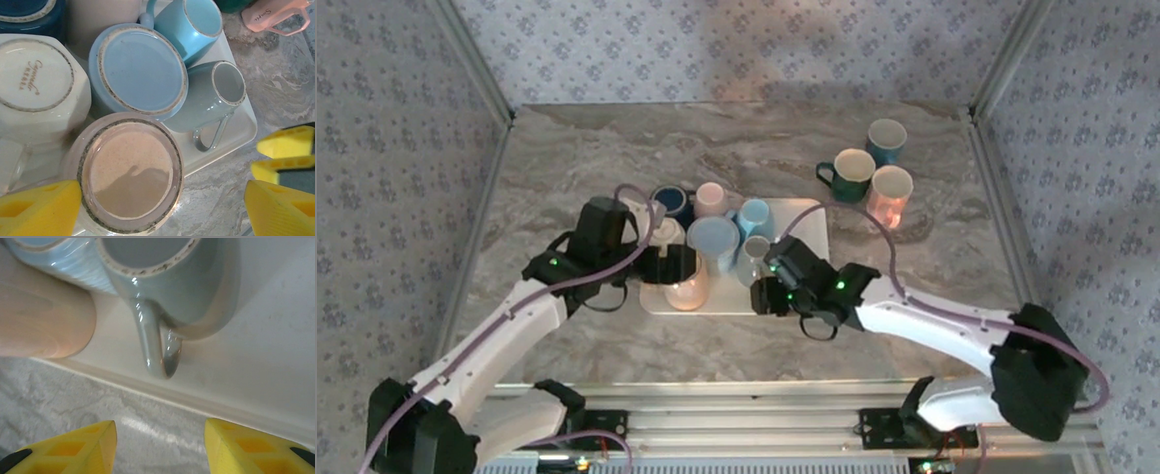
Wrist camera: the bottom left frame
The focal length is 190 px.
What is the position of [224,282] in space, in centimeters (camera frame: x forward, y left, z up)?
(15.8, -5.5, 6.2)

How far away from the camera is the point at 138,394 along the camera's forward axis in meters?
0.189

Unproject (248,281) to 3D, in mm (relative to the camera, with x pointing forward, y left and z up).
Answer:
(157, -75, 62)

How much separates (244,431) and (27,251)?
15.9cm

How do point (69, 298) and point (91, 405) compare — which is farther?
point (91, 405)

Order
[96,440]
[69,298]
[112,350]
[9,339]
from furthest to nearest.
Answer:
1. [112,350]
2. [69,298]
3. [9,339]
4. [96,440]

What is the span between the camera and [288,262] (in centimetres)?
14.8

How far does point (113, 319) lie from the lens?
199 millimetres

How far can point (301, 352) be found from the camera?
143 millimetres

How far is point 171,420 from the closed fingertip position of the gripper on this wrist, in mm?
88

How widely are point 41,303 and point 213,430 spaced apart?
0.147 meters

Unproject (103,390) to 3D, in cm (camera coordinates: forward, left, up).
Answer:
(20.3, 5.8, -3.6)

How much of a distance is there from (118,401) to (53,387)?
0.290 feet

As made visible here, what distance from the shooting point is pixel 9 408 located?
0.251 meters

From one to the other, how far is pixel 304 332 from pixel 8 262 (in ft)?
0.699

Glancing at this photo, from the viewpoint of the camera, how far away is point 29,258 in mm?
123

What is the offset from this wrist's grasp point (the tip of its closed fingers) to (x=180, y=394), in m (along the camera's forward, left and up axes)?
(0.079, -0.019, 0.001)

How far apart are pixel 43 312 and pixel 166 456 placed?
16.3 centimetres

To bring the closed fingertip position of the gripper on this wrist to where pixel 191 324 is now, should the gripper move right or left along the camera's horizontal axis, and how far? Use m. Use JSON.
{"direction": "right", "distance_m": 0.020}

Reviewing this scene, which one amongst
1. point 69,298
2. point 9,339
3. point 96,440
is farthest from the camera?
point 69,298

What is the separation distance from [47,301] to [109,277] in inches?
3.47

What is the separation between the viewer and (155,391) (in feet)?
0.593

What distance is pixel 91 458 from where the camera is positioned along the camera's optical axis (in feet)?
0.205

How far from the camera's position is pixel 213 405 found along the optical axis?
0.533 ft

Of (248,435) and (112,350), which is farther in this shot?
(112,350)

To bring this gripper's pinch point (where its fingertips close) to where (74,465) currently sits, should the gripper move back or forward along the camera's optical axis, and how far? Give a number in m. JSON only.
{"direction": "back", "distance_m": 0.038}

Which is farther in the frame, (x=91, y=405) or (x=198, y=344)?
(x=91, y=405)
